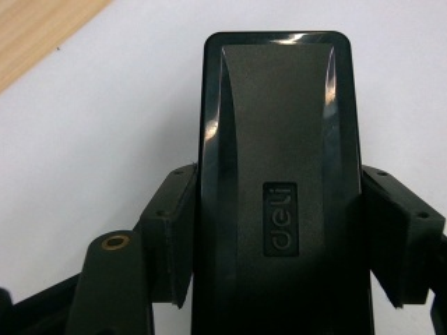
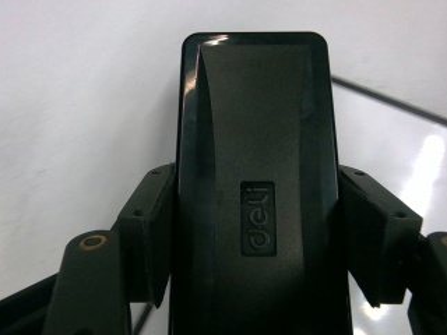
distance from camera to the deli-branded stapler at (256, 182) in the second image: 3.2 in.
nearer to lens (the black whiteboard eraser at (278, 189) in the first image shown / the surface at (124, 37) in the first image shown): The black whiteboard eraser at (278, 189) in the first image shown.
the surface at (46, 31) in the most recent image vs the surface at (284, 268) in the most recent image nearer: The surface at (284, 268) in the most recent image.
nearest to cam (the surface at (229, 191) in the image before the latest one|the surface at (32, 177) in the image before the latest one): The surface at (229, 191) in the image before the latest one.
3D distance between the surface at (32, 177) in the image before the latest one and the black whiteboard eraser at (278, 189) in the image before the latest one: 5.7 in.
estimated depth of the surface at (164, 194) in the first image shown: 3.1 in.
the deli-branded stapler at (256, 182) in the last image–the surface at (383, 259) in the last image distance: 1.4 in.
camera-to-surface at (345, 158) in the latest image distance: 4.9 in.
